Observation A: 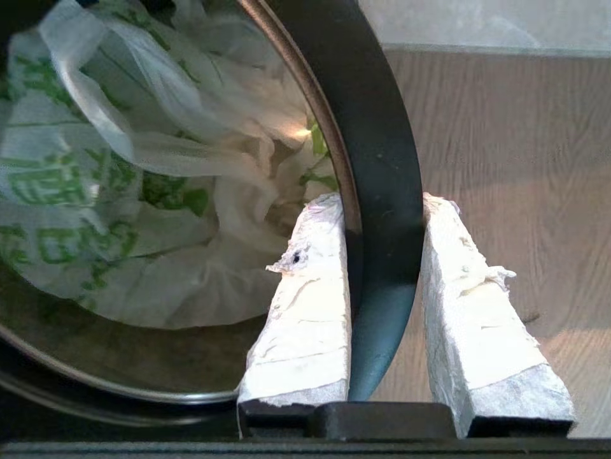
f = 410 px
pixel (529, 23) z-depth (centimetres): 41
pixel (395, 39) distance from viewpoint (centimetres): 43
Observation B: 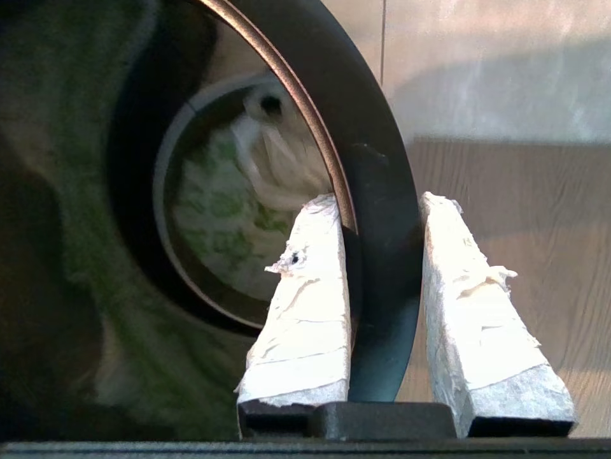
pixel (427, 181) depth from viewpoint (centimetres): 60
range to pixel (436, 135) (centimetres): 58
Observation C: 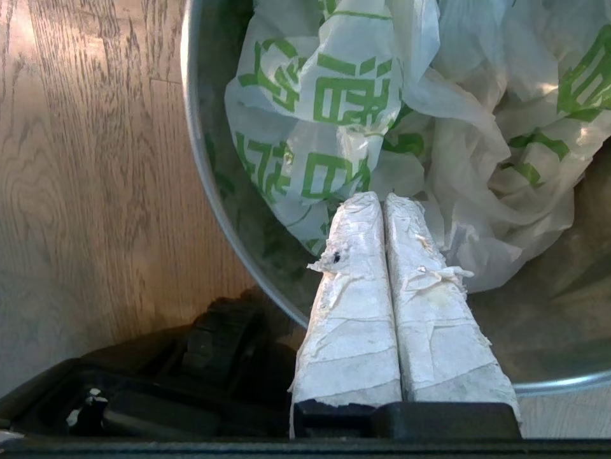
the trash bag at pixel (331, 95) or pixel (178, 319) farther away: pixel (178, 319)
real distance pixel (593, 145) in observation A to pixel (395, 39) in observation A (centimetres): 27
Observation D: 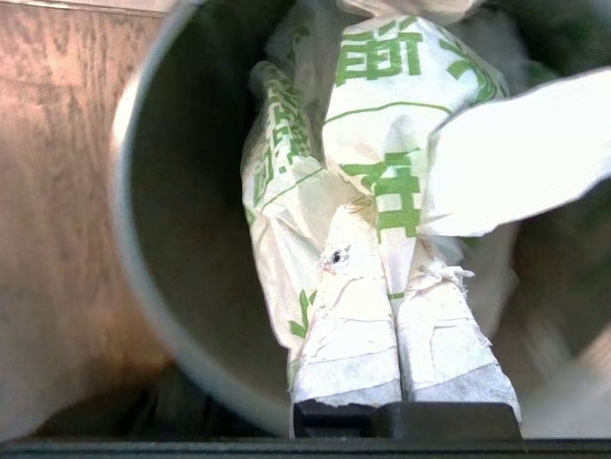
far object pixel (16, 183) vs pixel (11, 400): pixel (11, 400)
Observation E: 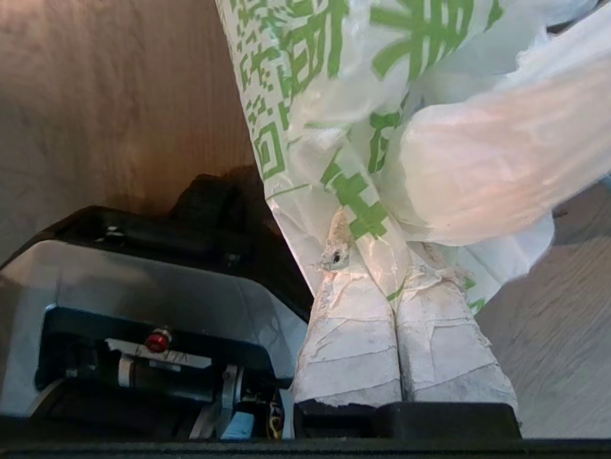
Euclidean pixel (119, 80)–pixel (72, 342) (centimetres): 37
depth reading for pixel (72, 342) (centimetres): 53
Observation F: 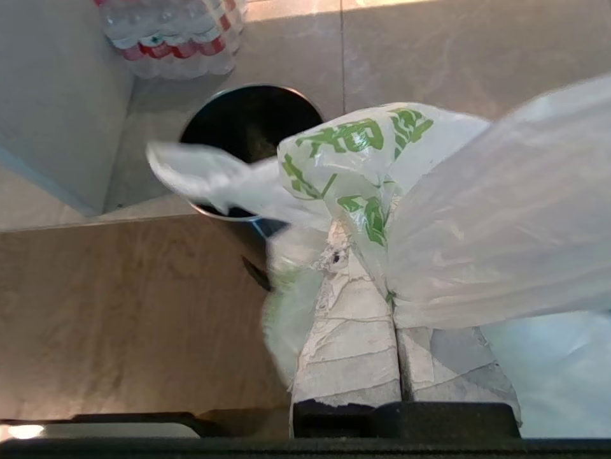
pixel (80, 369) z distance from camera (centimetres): 77
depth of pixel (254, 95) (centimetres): 56
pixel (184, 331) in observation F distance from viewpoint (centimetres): 76
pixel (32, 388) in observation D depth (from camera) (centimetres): 65
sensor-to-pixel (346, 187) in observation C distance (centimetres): 15
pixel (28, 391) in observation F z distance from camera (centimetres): 77
